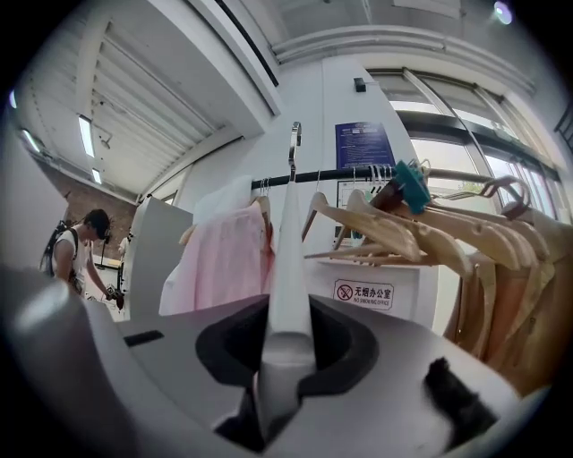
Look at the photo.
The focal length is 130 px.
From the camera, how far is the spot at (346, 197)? 57.7 cm
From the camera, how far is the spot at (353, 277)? 50.8 cm
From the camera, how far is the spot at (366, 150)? 59.0 cm
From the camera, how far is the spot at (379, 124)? 60.4 cm
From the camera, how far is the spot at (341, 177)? 30.6 cm
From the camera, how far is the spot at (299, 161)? 78.0 cm
